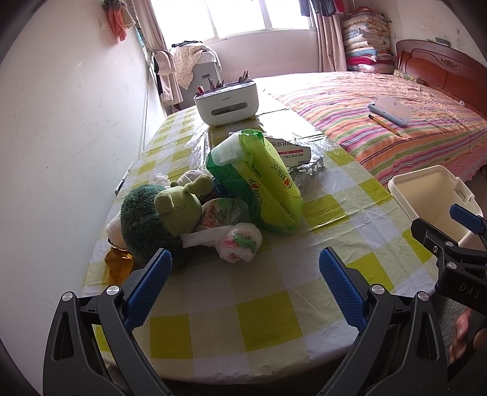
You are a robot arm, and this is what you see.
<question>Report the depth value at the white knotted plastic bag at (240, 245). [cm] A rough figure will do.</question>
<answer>18 centimeters</answer>
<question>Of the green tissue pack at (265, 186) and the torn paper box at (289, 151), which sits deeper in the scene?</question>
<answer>the torn paper box</answer>
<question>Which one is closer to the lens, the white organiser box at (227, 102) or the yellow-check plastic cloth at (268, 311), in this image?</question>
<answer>the yellow-check plastic cloth</answer>
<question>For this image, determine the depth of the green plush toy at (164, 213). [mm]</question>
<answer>186 millimeters</answer>
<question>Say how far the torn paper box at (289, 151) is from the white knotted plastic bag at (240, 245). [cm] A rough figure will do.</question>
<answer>17 centimeters</answer>
